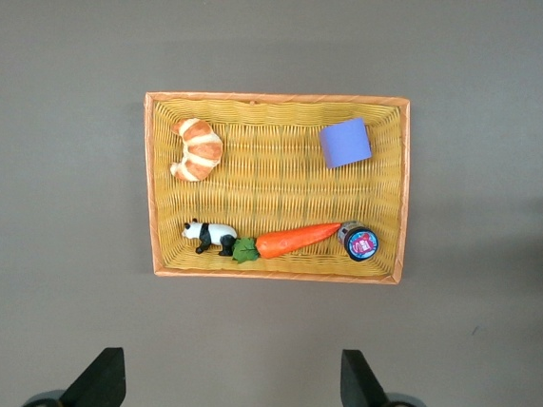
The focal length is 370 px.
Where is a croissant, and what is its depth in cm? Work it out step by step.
Pixel: (203, 146)
Endpoints: (195, 181), (198, 118)
Size in the image = √((198 − 195)² + (181 − 118)²) = 63 px
Actual size ≈ 9.8 cm
Depth = focal length × actual size / size in the image = 370 × 9.8 / 63 = 57.6 cm
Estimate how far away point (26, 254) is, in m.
0.664
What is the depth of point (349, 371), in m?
0.135
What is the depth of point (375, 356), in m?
0.670
